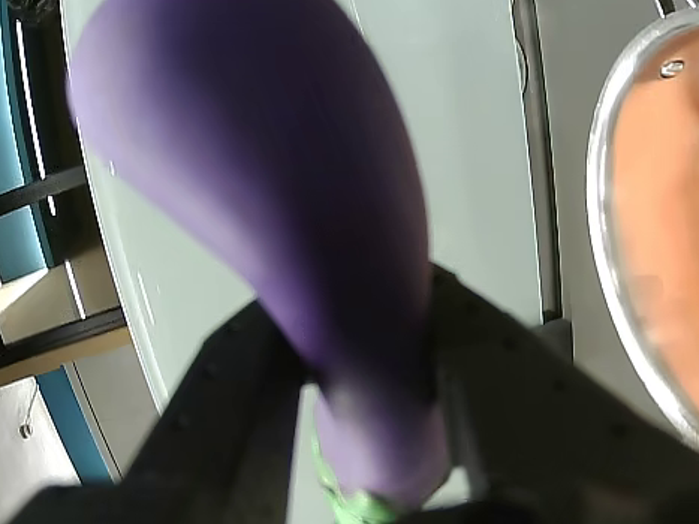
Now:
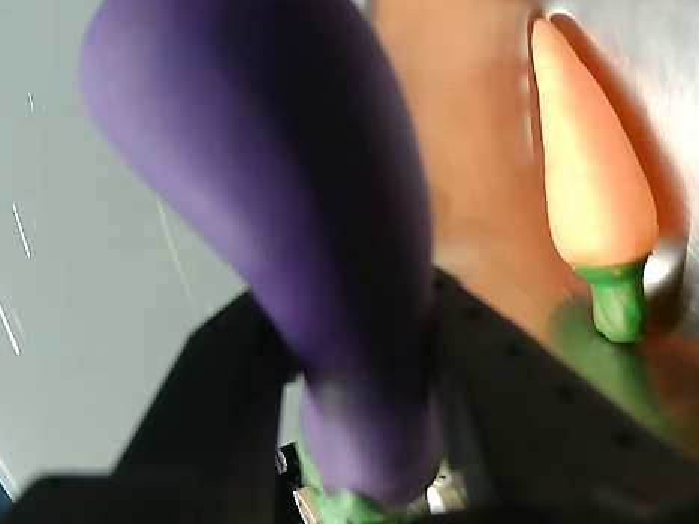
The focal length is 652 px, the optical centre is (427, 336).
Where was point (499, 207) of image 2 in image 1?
[693, 288]
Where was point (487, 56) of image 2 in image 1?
[684, 170]
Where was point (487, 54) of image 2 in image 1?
[684, 169]
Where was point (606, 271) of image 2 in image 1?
out of view
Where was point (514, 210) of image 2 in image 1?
out of view
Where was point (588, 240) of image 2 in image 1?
out of view
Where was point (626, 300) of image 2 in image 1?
out of view
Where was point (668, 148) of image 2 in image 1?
out of view
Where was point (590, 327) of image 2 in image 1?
out of view
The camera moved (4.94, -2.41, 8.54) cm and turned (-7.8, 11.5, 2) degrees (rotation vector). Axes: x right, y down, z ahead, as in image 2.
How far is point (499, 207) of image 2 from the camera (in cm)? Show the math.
Match in image 1: (693, 288)
Lens distortion: too large to triangulate
Depth by eye ≈ 28.4 cm
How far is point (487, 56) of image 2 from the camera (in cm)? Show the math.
Match in image 1: (684, 170)
Lens distortion: too large to triangulate
Depth by eye ≈ 26.3 cm
